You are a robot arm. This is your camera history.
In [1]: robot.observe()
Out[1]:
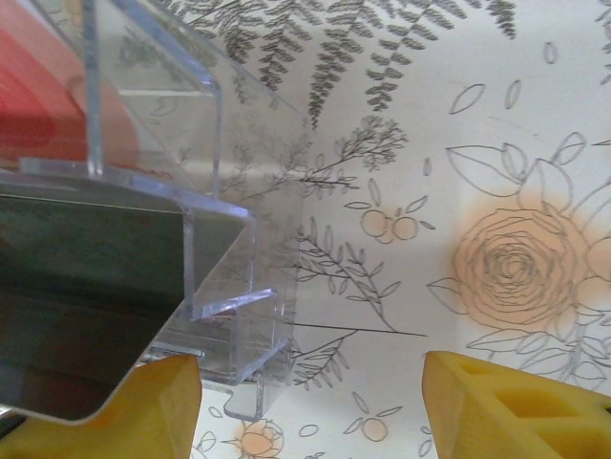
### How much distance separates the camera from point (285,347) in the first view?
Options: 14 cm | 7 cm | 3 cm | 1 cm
14 cm

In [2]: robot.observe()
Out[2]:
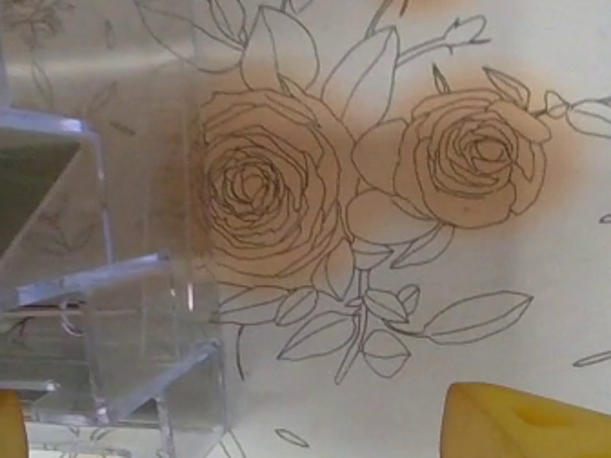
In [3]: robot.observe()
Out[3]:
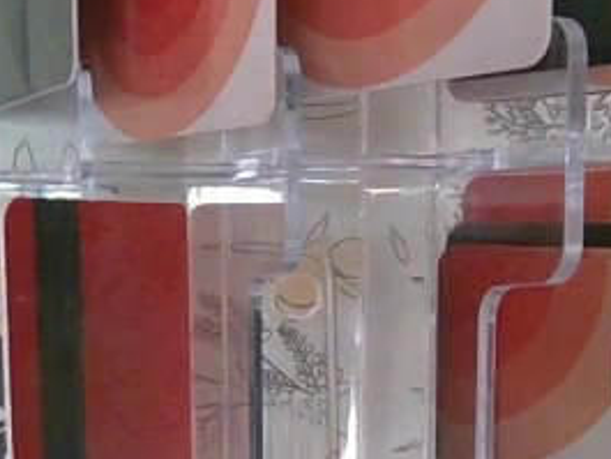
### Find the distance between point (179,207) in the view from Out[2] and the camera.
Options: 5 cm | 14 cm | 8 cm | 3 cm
14 cm

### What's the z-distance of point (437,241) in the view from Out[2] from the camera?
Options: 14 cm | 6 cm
14 cm

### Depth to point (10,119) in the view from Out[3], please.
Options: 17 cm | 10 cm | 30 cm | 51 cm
17 cm

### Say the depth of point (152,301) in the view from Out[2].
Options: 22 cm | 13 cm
13 cm

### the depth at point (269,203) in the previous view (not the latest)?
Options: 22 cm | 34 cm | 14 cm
14 cm

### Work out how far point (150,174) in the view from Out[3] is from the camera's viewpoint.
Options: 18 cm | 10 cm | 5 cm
18 cm

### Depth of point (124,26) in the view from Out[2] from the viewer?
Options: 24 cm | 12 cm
12 cm

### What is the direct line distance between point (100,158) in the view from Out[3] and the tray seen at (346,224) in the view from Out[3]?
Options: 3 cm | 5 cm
5 cm

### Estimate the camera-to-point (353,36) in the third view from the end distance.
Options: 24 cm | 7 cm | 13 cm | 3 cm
13 cm

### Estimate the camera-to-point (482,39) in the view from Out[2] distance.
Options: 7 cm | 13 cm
13 cm

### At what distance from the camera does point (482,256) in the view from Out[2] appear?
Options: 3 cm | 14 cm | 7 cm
14 cm

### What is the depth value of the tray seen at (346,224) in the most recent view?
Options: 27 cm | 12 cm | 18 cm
18 cm

